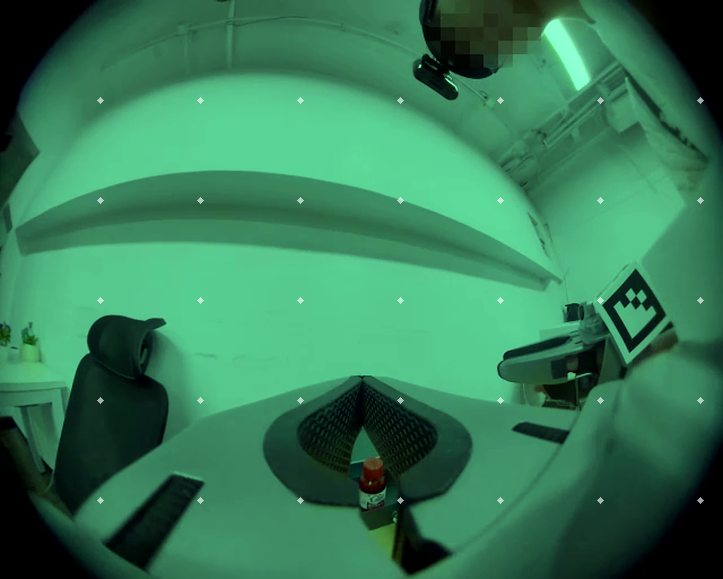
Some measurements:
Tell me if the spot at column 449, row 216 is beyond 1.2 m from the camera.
no
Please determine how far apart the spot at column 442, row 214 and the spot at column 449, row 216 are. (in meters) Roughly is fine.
0.04 m
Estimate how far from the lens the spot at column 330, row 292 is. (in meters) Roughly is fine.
0.53 m from the camera.
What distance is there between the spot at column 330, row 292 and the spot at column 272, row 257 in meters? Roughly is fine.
About 0.22 m, straight-line.
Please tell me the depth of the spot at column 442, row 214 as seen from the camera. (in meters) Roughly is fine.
Roughly 0.60 m from the viewpoint.
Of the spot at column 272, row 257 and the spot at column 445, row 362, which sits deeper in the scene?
The spot at column 445, row 362, it's more distant.
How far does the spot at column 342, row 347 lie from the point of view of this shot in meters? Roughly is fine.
0.50 m from the camera.
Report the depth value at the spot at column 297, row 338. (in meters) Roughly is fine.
Looks like 0.46 m.
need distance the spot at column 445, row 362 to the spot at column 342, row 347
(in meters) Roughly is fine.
Estimated: 0.43 m.
